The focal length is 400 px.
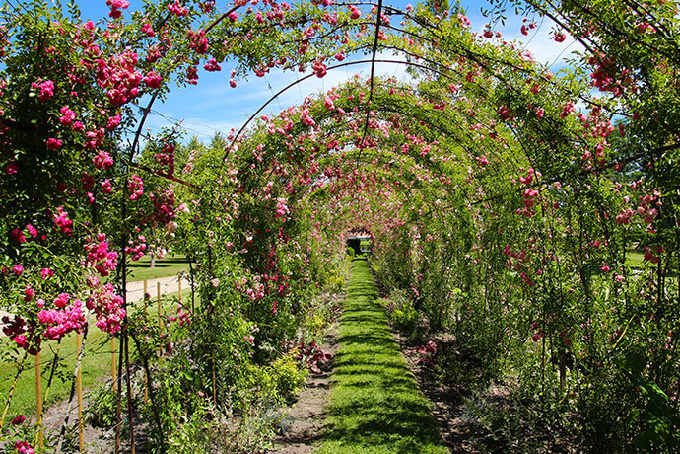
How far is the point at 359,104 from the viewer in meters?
5.37

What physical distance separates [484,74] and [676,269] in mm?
2088

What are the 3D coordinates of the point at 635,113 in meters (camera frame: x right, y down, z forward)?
(1.65, -0.63, 2.22)

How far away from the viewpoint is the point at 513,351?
413 cm

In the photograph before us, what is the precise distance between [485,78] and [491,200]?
168 cm

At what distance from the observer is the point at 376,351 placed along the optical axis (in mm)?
6736

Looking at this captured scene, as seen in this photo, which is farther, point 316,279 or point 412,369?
point 316,279

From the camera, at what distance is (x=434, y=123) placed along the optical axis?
5483 millimetres

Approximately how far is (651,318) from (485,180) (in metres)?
2.95

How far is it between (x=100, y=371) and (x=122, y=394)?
3.21 m

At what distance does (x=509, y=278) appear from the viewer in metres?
4.16

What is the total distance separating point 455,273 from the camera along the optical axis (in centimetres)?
651

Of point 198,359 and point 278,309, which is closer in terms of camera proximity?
point 198,359

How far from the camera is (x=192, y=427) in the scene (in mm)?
3003

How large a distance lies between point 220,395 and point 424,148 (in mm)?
4449

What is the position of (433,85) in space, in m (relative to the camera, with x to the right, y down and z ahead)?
(1.11, -1.69, 4.81)

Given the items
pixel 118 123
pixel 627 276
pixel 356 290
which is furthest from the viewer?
pixel 356 290

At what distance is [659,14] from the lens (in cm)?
206

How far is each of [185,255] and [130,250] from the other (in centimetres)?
89

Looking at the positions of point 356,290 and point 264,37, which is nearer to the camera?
point 264,37

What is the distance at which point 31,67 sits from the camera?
188 centimetres

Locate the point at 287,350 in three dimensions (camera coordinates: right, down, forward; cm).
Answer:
(-79, 186, 608)

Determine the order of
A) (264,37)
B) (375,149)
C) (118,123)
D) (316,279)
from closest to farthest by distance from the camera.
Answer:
(118,123) < (264,37) < (375,149) < (316,279)
